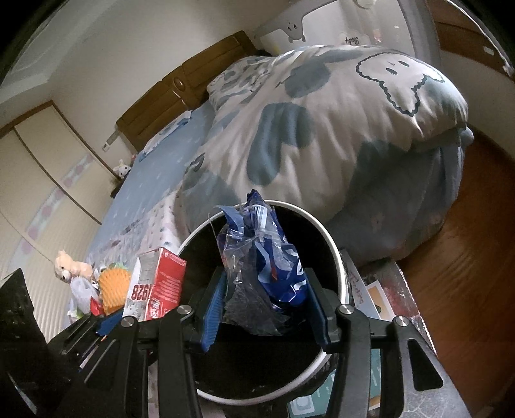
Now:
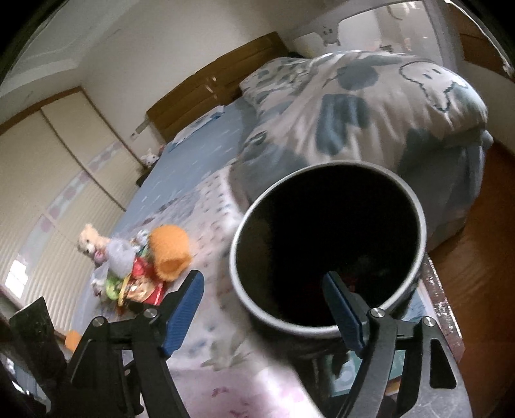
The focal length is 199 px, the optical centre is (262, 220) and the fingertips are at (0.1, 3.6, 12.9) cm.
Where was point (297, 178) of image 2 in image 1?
[221, 219]
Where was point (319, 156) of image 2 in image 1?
[249, 187]
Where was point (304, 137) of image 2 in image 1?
[236, 162]
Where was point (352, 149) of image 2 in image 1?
[287, 176]
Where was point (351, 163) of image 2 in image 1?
[273, 203]
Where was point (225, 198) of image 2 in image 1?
[165, 233]
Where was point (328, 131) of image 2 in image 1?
[261, 153]
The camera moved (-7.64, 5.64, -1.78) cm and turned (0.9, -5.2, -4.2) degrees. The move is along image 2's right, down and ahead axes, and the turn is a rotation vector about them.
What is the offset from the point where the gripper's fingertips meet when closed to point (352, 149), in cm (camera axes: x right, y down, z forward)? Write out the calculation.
Match in image 1: (287, 176)
Lens distortion: too large to triangulate
Depth by eye ≈ 26.3 cm
Right of the camera ≈ 13.5 cm
Down from the camera ≈ -10.6 cm
From the fingertips = (right, down, depth) − fingertips = (13.5, -10.6, 26.3) − (0.1, 3.6, 12.9) = (13.4, -14.2, 13.4) cm
Between the fingers? no
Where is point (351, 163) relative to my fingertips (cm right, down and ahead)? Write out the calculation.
Match in image 1: (273, 203)
Lens distortion: too large to triangulate
Depth by eye ≈ 21.7 cm
Right of the camera ≈ 10.7 cm
Down from the camera ≈ -6.9 cm
From the fingertips = (right, down, depth) − fingertips = (10.7, -6.9, 21.7) − (0.1, 3.6, 12.9) = (10.6, -10.5, 8.8) cm
Between the fingers? no
